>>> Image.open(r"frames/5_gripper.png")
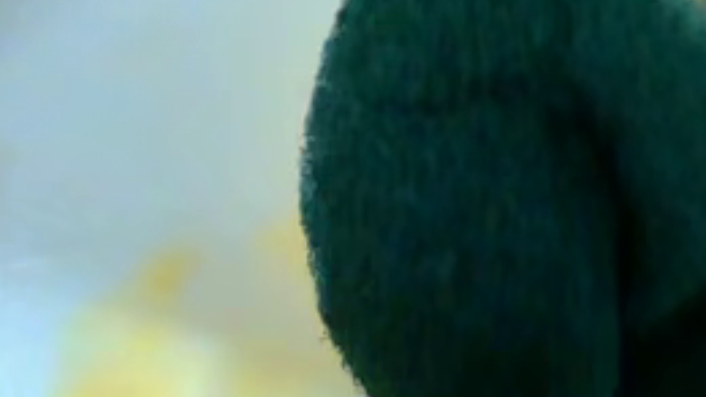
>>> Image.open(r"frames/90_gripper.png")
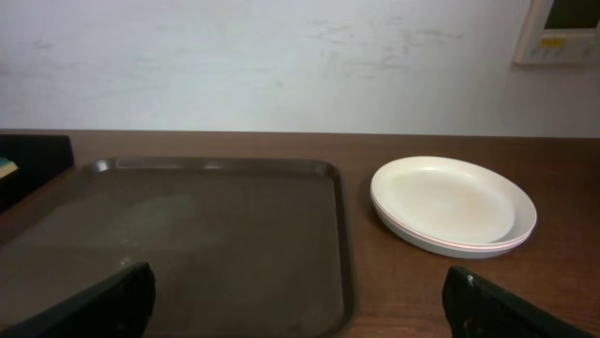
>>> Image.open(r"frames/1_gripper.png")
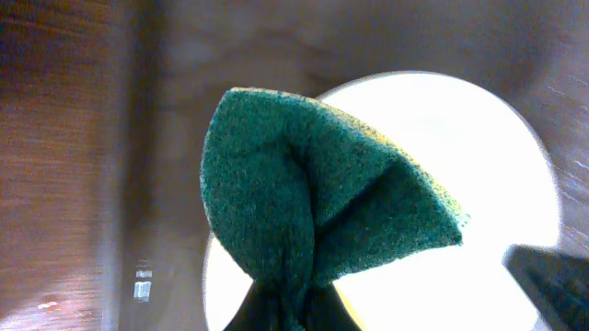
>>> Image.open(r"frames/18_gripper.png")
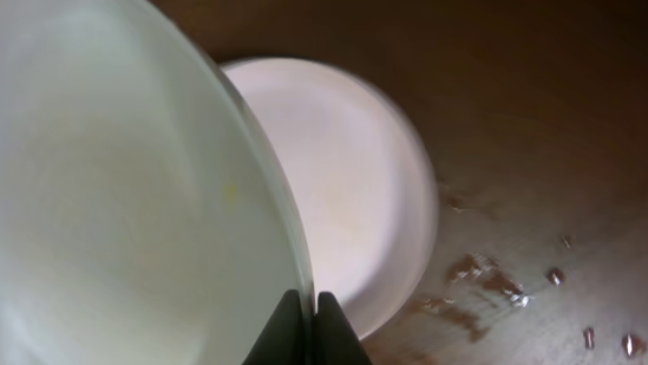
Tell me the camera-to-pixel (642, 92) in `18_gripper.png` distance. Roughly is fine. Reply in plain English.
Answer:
Pixel (642, 92) in `18_gripper.png` sits about 28 centimeters away.
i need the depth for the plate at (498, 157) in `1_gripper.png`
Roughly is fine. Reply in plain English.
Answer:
About 18 centimeters.
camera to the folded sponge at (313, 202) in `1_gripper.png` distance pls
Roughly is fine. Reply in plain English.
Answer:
It's roughly 8 centimeters from the lens.
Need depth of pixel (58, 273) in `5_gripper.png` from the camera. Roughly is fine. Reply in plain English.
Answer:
Looks like 10 centimeters.
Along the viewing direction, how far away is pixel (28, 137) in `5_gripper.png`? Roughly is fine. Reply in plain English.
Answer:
About 10 centimeters from the camera.
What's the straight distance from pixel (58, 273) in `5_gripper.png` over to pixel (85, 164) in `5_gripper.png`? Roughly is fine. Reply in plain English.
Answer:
Estimated: 1 centimeter.
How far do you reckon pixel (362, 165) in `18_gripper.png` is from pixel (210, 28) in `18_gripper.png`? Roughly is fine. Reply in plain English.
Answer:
It's about 14 centimeters.
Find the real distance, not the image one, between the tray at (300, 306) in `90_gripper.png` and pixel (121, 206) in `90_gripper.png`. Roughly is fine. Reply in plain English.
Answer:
I'd say 29 centimeters.
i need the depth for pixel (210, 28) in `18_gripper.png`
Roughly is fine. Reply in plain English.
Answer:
I'd say 26 centimeters.
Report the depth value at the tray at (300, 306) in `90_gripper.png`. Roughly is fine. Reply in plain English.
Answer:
27 centimeters.
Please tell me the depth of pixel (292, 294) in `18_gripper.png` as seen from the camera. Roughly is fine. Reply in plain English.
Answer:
9 centimeters.
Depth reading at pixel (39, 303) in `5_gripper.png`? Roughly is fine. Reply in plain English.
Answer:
Maybe 10 centimeters.
